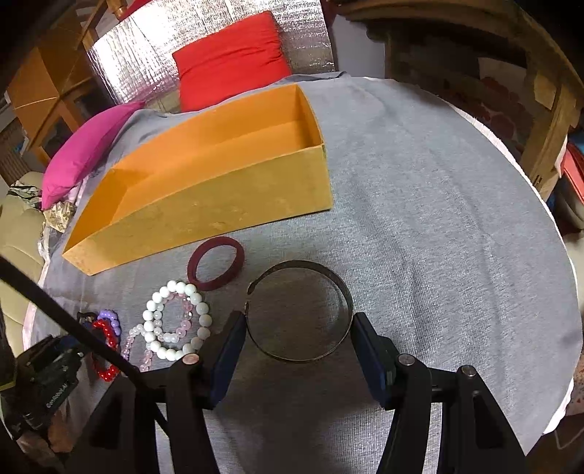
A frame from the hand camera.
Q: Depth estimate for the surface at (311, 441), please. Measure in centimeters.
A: 10.0 cm.
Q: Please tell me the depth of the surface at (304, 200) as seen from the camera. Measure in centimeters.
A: 17.1 cm.
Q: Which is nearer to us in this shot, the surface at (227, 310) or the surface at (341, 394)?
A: The surface at (341, 394).
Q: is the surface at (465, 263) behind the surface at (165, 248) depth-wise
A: No.
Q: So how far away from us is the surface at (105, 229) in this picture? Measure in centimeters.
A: 16.3 cm.
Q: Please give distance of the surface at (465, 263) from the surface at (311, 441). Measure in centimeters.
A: 16.2 cm.
